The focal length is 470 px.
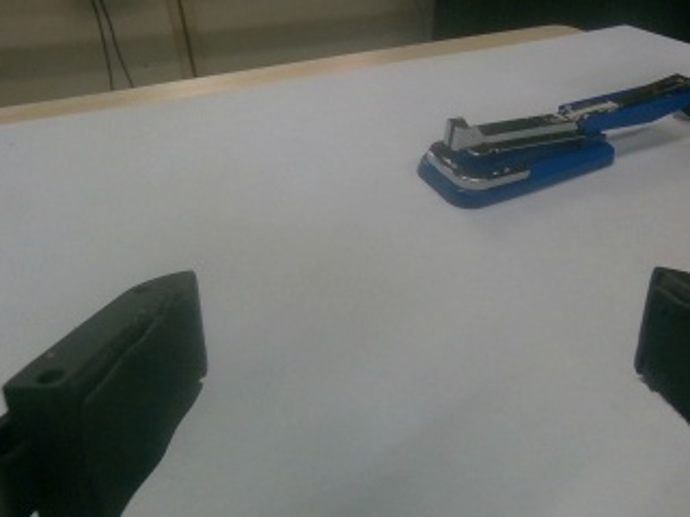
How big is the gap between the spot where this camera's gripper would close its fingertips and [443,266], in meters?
0.124

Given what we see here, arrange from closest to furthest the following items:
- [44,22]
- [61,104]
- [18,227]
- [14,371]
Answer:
[14,371], [18,227], [61,104], [44,22]

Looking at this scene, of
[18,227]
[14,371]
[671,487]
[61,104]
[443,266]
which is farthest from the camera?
[61,104]

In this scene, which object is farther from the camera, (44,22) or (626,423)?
(44,22)

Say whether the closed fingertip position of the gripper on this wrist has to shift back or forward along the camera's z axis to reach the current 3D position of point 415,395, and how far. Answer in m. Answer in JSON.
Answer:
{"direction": "forward", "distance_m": 0.064}

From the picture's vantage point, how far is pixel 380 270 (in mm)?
231

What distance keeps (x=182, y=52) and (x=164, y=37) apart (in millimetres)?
60

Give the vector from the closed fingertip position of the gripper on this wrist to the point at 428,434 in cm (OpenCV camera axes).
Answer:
(1.3, 5.5, 5.2)

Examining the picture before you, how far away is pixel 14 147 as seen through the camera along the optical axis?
0.321m

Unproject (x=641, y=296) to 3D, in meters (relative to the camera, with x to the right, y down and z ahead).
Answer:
(0.143, 0.018, 0.216)

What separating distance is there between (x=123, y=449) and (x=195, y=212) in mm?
215

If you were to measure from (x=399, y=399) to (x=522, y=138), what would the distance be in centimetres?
18.8

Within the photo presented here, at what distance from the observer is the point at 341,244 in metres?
0.245

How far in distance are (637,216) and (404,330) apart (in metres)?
0.169

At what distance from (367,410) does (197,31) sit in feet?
4.756

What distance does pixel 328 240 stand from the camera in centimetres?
24.8

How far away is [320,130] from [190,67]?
1239mm

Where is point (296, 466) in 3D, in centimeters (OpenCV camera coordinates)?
(-1.6, 7.0, 15.7)

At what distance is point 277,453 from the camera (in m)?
0.161

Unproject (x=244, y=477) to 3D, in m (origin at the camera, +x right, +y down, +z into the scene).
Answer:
(-0.033, 0.072, 0.155)

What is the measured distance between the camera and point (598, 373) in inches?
7.19

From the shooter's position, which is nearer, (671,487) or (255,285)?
(671,487)

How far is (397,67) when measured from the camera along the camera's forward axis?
440mm

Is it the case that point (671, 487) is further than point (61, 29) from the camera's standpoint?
No

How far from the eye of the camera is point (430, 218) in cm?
26.2

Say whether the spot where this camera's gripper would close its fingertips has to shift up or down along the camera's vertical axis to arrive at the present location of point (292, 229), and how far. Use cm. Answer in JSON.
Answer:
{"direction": "up", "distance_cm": 2.3}

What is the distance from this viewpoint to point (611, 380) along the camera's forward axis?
7.09 inches
